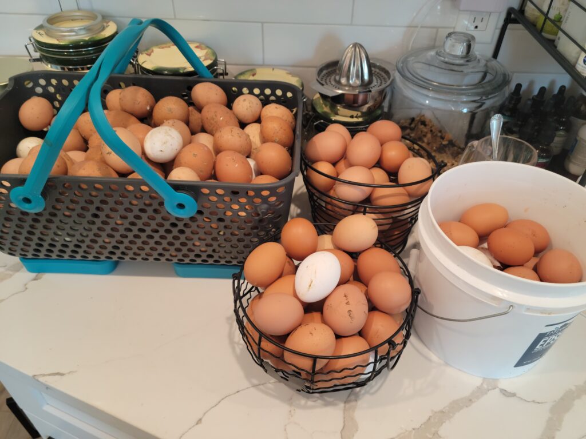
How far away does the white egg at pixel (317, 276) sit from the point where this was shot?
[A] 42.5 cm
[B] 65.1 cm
B
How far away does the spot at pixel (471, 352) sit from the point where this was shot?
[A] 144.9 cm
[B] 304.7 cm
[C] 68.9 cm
C
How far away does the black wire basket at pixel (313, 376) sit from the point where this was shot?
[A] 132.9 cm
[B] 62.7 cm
B
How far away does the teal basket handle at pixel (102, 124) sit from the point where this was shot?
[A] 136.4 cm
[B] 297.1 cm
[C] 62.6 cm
C
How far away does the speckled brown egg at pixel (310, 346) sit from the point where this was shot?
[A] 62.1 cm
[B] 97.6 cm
A
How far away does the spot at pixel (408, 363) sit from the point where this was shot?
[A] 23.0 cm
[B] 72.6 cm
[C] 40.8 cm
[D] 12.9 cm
B
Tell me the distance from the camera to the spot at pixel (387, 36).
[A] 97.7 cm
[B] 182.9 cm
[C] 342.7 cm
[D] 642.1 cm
A
